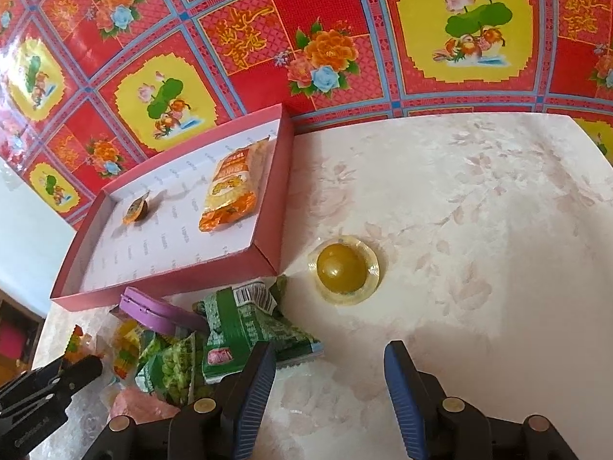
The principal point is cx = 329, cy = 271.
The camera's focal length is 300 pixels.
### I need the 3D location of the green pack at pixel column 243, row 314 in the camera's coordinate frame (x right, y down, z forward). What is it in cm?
(-3.9, 1.9, 12.7)

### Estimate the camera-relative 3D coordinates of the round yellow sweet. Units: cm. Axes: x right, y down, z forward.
(0.6, 0.0, 15.2)

